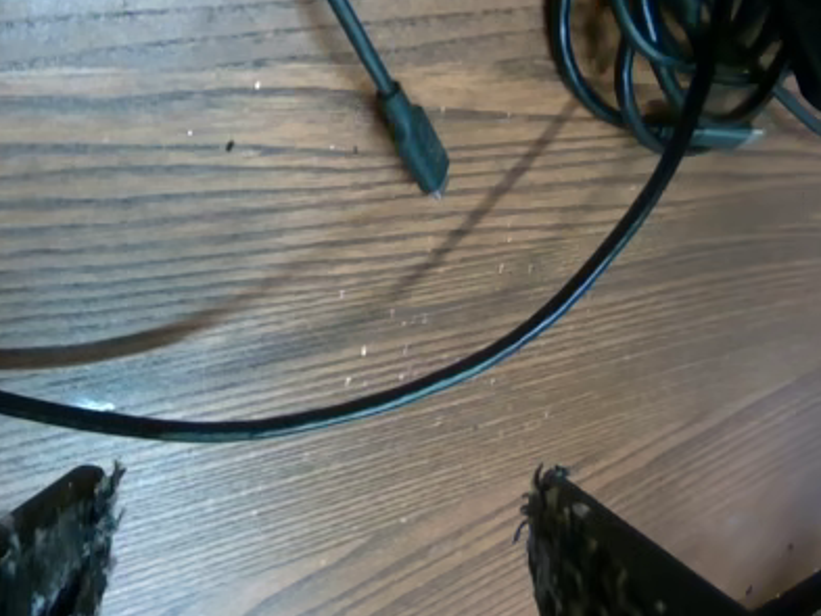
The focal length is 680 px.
Please say distance from gripper finger tip until the plug at x=418, y=143. (Unit: meters) Use a full sentence.
The straight-line distance between the gripper tips and the plug at x=418, y=143 is 0.112 m.
